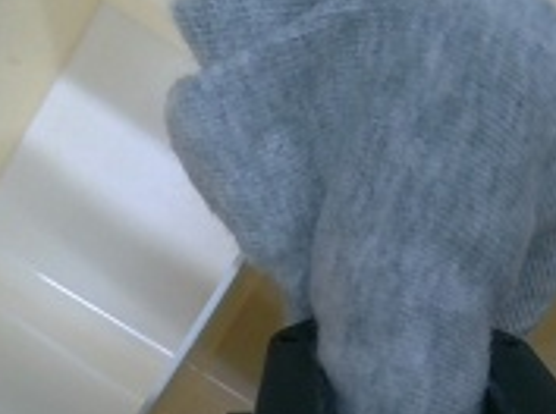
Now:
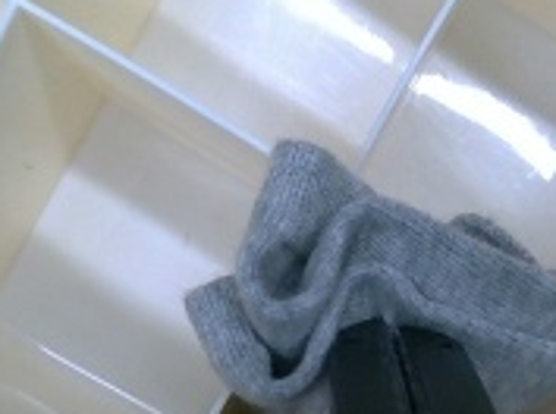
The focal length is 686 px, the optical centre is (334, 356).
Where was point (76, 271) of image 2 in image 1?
[67, 187]
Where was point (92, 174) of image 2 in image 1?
[87, 83]
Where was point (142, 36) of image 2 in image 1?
out of view
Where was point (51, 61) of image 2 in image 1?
out of view
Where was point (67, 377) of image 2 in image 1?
[54, 301]
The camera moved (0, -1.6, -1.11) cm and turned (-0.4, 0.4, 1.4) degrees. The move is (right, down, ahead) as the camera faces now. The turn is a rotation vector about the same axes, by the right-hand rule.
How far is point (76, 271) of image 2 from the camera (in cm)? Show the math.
In image 1: (67, 187)
Lens distortion: small
Without the rotation = (67, 187) rotated by (0.4, -0.4, -1.4) degrees = (57, 188)
Parallax in y = 188 - 271 = -83 px
Pixels from centre = 188 - 356 = -168 px
Depth = (focal length * move down - pixels from centre * move ahead) / parallax = (686 * (-1.6) - (-168) * (-1.11)) / (-83) = (-1097.6 - 186.48) / (-83) = -1284.08 / (-83) = 15.5 cm
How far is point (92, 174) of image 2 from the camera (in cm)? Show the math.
In image 1: (87, 83)
Lens distortion: small
Without the rotation = (87, 83) rotated by (0.4, -0.4, -1.4) degrees = (74, 83)
Parallax in y = 83 - 174 = -91 px
Pixels from centre = 83 - 356 = -273 px
Depth = (focal length * move down - pixels from centre * move ahead) / parallax = (686 * (-1.6) - (-273) * (-1.11)) / (-91) = (-1097.6 - 303.03) / (-91) = -1400.63 / (-91) = 15.4 cm
